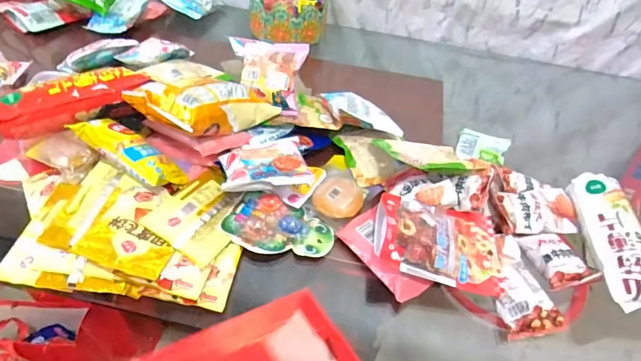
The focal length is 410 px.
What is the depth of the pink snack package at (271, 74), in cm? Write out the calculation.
Edges: (223, 62), (304, 62)
Real span: about 13.6 cm
Span in pixels = 304 - 223 = 81 px
Depth = focal length * real span / span in pixels = 410 * 13.6 / 81 = 68.8 cm
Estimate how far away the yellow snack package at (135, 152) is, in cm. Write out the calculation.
Edges: (87, 120), (180, 184)
Real span: about 15.3 cm
Span in pixels = sqrt((180 - 87)^2 + (184 - 120)^2) = 113 px
Depth = focal length * real span / span in pixels = 410 * 15.3 / 113 = 55.5 cm
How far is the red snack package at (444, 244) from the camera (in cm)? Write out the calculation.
Edges: (374, 230), (500, 258)
Real span: about 17.0 cm
Span in pixels = sqrt((500 - 374)^2 + (258 - 230)^2) = 129 px
Depth = focal length * real span / span in pixels = 410 * 17.0 / 129 = 54.0 cm
